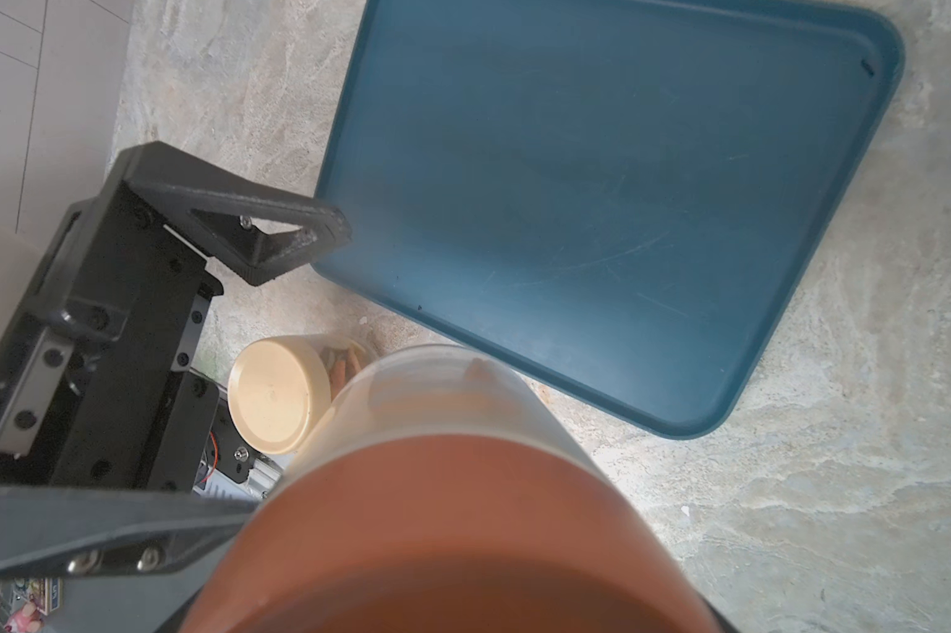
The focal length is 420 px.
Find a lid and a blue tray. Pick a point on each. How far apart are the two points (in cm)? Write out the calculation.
Lid: pixel (278, 385), depth ≈ 30.7 cm
Blue tray: pixel (600, 141), depth ≈ 31.2 cm
Gap across the image ≈ 29.4 cm
Depth gap = 31.2 - 30.7 = 0.5 cm
Straight-line distance = √(gap across the image² + depth gap²) = √(29.4² + 0.5²) = 29.4 cm
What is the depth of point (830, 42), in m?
0.261
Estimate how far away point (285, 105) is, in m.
0.424
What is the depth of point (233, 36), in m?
0.446
